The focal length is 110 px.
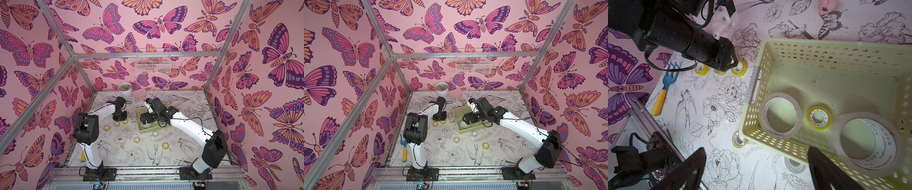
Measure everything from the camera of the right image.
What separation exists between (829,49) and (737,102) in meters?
0.262

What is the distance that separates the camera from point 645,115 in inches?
18.29

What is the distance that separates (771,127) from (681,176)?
22.8 cm

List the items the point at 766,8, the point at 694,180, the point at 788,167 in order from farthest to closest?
1. the point at 766,8
2. the point at 788,167
3. the point at 694,180

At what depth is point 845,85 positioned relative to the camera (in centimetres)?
24.8

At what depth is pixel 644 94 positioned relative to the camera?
526mm

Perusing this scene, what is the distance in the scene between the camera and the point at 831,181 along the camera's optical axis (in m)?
0.069

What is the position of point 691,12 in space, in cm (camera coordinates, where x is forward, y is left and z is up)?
(14.7, 8.9, 10.4)

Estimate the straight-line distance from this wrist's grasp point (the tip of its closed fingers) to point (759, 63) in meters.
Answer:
0.183

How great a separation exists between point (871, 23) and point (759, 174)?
44.1 centimetres

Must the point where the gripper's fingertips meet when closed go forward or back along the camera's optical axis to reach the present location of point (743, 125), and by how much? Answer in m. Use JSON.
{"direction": "forward", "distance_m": 0.134}

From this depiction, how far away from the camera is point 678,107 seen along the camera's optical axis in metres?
0.409

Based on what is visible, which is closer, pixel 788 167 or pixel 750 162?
pixel 788 167

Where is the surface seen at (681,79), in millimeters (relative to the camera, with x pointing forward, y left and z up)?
(430, 303, 53)

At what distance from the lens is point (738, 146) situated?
293 mm

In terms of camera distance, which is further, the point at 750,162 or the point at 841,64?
the point at 750,162

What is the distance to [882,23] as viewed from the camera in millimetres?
247

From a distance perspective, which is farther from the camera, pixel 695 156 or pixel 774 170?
pixel 774 170

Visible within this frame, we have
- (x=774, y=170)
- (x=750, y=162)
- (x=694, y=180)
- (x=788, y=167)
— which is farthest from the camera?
(x=750, y=162)

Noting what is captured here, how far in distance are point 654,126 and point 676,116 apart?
0.122 metres

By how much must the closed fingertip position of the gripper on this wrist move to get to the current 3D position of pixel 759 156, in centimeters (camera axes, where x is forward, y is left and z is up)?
(19.0, -0.6, -10.6)

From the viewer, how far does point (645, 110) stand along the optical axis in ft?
1.549

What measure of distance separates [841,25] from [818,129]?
0.253 meters

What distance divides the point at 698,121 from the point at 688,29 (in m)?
0.296

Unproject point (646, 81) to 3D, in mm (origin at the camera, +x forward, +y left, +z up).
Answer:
(508, 525, 51)

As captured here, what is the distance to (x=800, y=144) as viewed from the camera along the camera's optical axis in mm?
254

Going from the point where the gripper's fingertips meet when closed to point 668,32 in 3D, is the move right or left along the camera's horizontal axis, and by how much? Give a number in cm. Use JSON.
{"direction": "left", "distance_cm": 11.6}
